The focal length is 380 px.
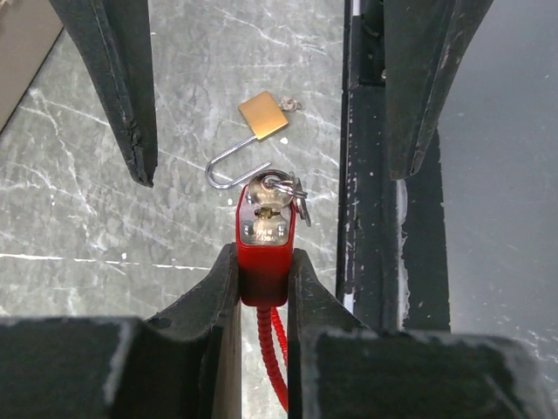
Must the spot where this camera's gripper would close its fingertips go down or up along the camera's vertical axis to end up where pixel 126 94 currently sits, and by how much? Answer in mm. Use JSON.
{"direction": "up", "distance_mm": 49}

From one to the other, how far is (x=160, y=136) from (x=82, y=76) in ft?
0.520

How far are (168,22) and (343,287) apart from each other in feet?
1.498

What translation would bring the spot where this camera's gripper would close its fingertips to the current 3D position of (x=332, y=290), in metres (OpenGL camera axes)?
(0.064, -0.074, -0.282)

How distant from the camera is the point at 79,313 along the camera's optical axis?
44.0 cm

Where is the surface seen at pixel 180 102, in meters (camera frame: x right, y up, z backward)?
(-0.135, 0.146, -0.518)

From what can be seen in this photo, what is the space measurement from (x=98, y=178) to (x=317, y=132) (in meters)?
0.291

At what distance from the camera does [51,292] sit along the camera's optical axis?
44.9cm

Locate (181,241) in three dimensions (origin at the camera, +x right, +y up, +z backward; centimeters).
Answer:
(-11.7, -3.9, -45.9)

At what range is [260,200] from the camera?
122mm

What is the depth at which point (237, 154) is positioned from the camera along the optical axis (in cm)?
49.0

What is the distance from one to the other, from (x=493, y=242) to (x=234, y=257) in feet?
1.341

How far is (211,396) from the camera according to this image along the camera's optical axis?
6.1 cm

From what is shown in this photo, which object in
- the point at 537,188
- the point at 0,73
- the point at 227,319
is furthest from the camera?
the point at 0,73

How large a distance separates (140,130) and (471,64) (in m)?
0.531

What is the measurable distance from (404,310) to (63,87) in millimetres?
543

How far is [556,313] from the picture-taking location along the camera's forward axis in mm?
407

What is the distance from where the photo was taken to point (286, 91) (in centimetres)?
51.4

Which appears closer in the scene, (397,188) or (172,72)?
(397,188)

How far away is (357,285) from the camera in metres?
0.430

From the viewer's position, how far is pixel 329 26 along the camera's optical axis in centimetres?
54.3

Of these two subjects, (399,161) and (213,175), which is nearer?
(399,161)

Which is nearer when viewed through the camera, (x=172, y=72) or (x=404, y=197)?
(x=404, y=197)

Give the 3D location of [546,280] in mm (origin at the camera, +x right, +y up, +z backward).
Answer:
(305, -81, -418)

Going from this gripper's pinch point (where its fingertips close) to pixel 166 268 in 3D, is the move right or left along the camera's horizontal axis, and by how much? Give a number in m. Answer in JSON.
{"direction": "left", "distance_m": 0.131}

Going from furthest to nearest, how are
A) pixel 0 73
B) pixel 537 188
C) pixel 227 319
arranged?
1. pixel 0 73
2. pixel 537 188
3. pixel 227 319

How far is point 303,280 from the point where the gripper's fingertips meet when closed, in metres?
0.045
